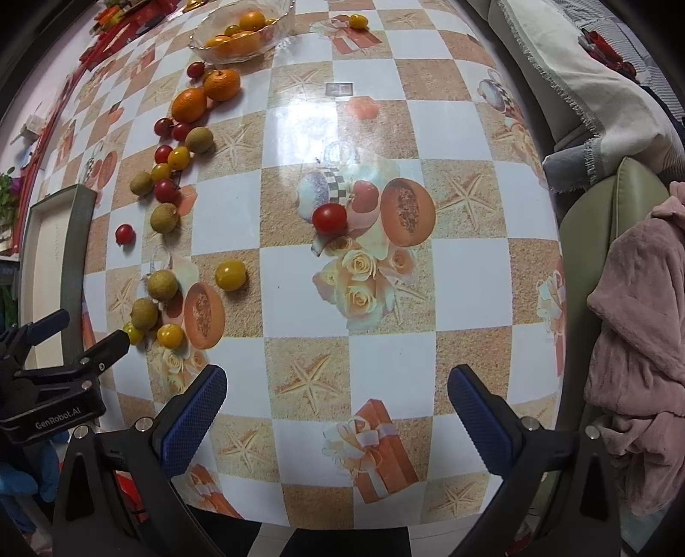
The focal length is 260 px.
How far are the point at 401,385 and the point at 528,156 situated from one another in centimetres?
22.6

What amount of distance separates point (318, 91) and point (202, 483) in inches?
15.47

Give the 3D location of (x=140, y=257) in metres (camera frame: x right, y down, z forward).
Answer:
(-0.185, -0.033, 0.197)

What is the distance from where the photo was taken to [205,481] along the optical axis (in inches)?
7.35

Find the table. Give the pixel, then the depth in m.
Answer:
(385, 142), 0.184 m

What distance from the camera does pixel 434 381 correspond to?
0.579ft

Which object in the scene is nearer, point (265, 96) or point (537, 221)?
point (537, 221)

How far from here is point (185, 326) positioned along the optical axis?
0.632 feet

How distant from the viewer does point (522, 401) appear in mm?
163

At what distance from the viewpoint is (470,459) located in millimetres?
169

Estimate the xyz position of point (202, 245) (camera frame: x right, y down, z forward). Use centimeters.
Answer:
(-10.9, -3.9, 19.3)

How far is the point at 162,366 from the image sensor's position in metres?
0.194

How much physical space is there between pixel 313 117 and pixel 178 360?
0.782 ft

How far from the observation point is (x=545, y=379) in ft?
0.529

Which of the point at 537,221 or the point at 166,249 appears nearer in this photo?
the point at 537,221

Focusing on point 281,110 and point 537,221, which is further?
point 281,110

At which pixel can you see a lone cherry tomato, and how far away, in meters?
(328, 218), 0.170 meters

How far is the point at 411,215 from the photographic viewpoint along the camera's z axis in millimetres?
181

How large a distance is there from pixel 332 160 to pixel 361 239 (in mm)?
69
